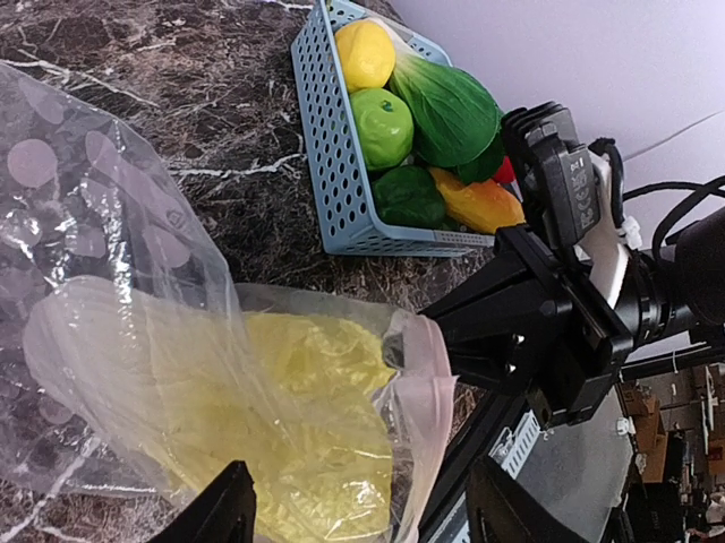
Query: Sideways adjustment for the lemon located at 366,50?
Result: right 0.8 centimeters
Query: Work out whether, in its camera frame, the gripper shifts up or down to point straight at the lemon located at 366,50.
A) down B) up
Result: B
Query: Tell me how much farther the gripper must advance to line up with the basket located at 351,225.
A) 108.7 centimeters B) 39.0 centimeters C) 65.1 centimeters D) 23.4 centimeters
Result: D
